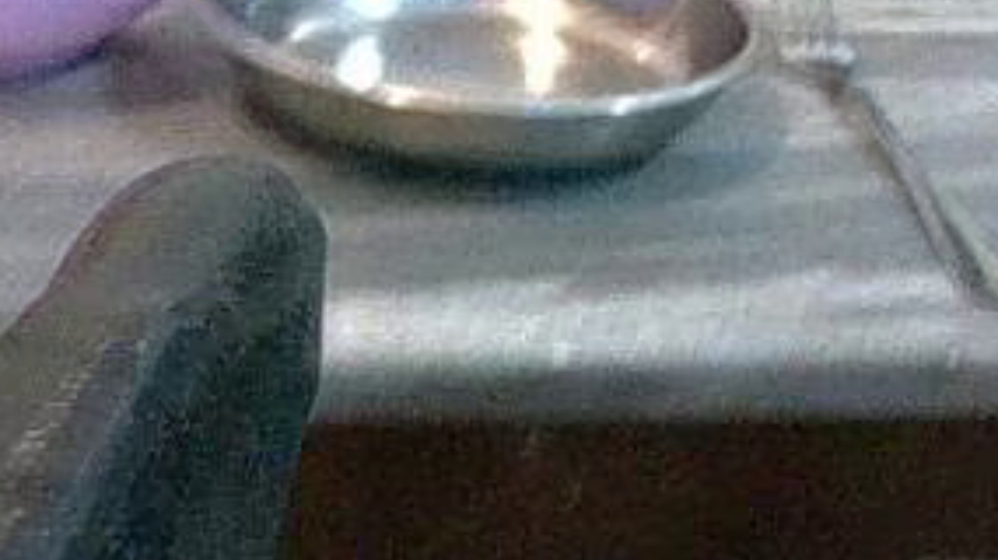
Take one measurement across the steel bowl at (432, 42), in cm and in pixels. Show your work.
Real span ≈ 14.5 cm
Opposite edges: (215, 42), (754, 42)
Span in the image = 754 − 215 = 539 px
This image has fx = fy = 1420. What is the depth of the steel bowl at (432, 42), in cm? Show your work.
Depth = focal length × real span ÷ span in the image = 1420 × 14.5 ÷ 539 = 38.2 cm
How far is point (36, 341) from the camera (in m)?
0.073
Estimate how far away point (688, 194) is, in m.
0.358
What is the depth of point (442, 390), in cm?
28.4
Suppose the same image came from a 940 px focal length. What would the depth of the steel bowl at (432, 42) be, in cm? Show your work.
Depth = focal length × real span ÷ span in the image = 940 × 14.5 ÷ 539 = 25.3 cm
